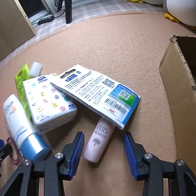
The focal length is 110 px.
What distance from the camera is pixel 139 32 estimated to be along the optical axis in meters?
0.175

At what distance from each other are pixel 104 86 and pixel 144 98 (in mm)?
54

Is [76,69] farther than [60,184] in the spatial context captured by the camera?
Yes

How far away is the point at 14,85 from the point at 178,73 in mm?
296

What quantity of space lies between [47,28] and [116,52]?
0.241 metres

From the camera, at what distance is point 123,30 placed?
0.603 feet

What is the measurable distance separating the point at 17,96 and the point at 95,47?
0.182 m

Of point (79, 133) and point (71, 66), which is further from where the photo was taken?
point (71, 66)

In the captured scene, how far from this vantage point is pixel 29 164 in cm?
6.0

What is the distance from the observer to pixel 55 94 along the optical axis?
0.426 ft

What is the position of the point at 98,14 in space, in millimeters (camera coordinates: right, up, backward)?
(-3, 218, -226)

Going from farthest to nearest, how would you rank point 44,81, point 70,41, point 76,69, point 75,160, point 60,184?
point 70,41
point 76,69
point 44,81
point 75,160
point 60,184

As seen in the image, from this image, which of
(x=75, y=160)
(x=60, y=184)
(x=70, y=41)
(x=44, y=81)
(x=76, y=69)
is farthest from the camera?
(x=70, y=41)

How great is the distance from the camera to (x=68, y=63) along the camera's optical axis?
7.08 inches

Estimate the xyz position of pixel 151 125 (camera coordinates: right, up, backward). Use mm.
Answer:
(65, -33, -122)

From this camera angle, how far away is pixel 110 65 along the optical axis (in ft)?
0.529

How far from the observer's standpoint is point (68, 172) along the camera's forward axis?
0.204 feet

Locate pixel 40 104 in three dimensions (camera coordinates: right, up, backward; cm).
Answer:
(-6.7, -0.6, -11.6)

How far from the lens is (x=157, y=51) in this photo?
6.07 inches

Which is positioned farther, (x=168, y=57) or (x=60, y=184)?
(x=168, y=57)

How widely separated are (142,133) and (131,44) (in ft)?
0.467

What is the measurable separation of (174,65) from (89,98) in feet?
0.325

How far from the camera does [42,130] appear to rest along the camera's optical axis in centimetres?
11.4
